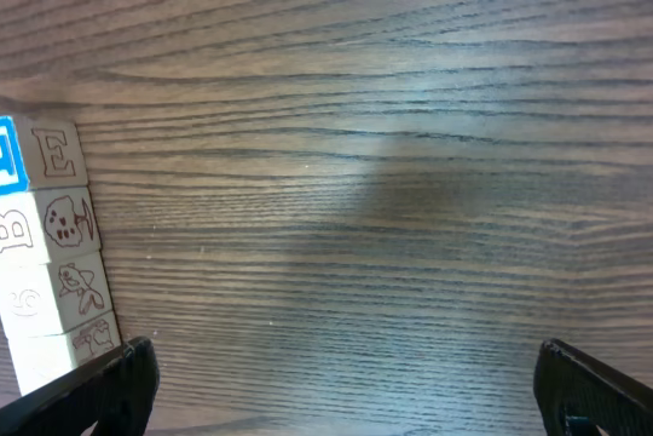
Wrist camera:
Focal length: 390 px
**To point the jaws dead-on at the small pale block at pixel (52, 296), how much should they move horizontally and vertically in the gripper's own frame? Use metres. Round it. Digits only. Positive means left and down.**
0.12, 0.03

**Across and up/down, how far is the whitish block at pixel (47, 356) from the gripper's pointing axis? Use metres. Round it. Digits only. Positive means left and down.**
0.13, 0.05

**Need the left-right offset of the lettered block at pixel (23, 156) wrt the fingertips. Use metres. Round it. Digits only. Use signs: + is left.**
0.13

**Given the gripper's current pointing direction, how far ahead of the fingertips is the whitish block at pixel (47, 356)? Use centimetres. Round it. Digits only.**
5

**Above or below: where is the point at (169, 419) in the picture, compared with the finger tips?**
below

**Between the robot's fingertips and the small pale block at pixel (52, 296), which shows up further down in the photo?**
the robot's fingertips

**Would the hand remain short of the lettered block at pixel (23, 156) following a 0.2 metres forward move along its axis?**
no

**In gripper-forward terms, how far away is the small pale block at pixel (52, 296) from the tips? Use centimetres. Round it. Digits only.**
6

